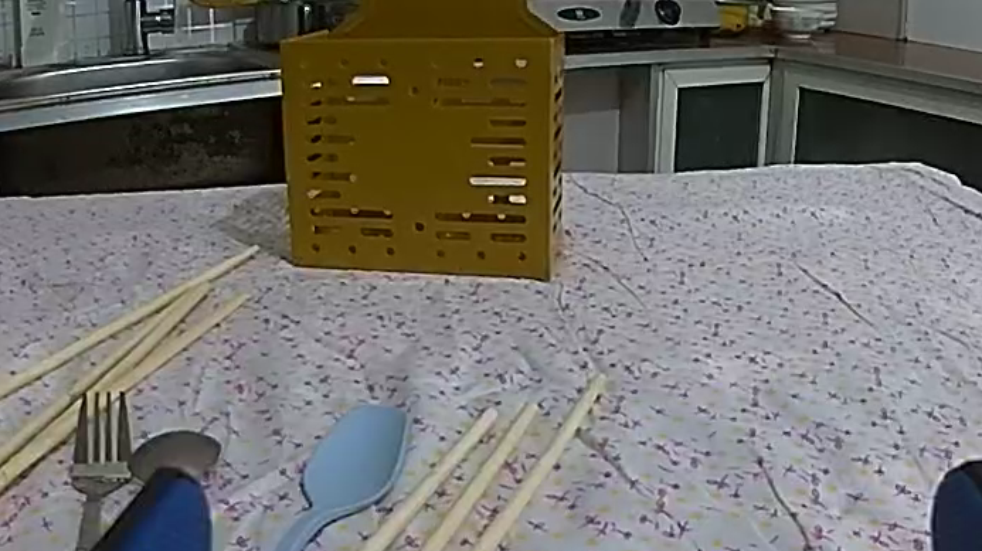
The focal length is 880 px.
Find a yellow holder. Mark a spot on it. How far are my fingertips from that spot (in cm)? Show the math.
Where the fingertips would meet: pixel (574, 454), depth: about 12.9 cm
Yellow holder: pixel (425, 111), depth: about 45.8 cm
Forward = object depth - fingertip depth = 45.8 - 12.9 = 32.9 cm
Right of the fingertips: about -7.6 cm
Down from the fingertips: about -9.1 cm
Distance = sqrt(forward^2 + right^2 + down^2) = sqrt(32.9^2 + (-7.6)^2 + (-9.1)^2) = 35.0 cm
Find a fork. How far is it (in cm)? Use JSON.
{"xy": [104, 418], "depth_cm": 30.5}
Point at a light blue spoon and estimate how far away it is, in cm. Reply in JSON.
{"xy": [354, 469], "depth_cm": 28.1}
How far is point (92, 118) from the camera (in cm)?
105.7
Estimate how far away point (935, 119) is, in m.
1.445
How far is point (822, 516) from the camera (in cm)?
26.2
